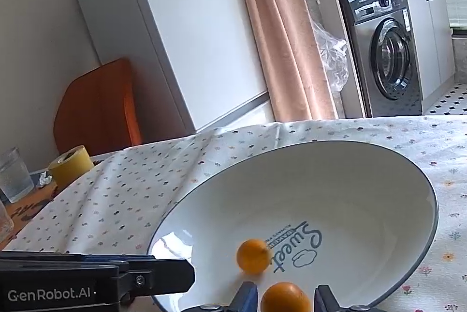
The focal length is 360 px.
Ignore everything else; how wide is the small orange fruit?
Around 25 millimeters.

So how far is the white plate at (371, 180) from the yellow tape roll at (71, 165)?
Around 503 millimeters.

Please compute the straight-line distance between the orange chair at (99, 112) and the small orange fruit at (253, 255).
Around 1138 millimeters.

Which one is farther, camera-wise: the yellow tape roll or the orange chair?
The orange chair.

